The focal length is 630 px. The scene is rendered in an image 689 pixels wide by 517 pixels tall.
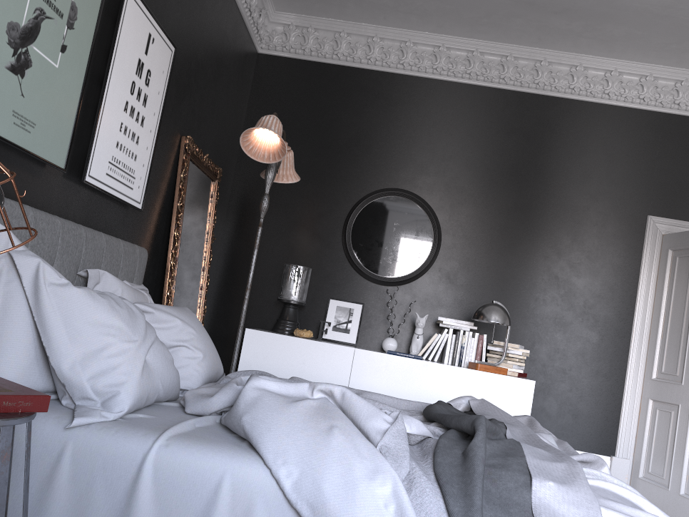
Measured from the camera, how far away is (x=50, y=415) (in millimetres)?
2099

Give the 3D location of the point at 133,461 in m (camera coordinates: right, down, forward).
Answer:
(-0.68, 0.65, 2.01)

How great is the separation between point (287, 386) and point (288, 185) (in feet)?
12.7

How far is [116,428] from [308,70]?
4750mm

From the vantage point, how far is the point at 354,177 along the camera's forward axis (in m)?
6.02

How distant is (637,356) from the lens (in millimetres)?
5686

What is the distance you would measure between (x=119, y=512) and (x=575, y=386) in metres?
4.65

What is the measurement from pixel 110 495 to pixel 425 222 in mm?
4322

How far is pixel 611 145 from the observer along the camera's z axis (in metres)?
5.93

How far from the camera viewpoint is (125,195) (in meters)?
3.66

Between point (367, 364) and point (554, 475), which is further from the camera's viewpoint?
point (367, 364)

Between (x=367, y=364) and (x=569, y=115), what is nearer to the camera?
(x=367, y=364)

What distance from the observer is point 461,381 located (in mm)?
5107

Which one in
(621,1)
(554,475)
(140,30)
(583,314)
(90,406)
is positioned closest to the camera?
(554,475)

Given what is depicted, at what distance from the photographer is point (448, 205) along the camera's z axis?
234 inches

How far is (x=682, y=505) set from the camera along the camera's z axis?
4943mm

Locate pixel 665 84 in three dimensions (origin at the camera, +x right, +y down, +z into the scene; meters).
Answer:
(2.98, -1.62, 5.93)

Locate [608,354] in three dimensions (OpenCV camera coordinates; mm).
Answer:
(2380, 861, 5710)

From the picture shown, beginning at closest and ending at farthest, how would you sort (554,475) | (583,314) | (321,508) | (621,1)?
1. (321,508)
2. (554,475)
3. (621,1)
4. (583,314)

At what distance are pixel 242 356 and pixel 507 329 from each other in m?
2.22

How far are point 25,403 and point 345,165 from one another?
465cm

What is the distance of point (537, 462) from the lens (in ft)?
7.00
